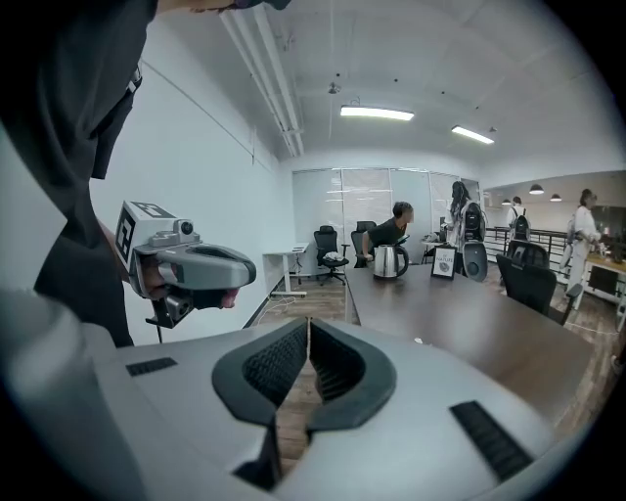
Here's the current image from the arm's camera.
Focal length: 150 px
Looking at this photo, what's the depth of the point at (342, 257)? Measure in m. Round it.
around 2.9 meters
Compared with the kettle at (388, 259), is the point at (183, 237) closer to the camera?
yes
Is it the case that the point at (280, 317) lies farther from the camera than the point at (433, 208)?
no
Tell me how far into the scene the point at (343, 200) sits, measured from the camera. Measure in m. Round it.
around 3.1 meters
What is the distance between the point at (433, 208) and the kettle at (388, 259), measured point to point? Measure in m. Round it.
around 3.4 meters
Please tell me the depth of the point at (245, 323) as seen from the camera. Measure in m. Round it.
around 1.5 meters
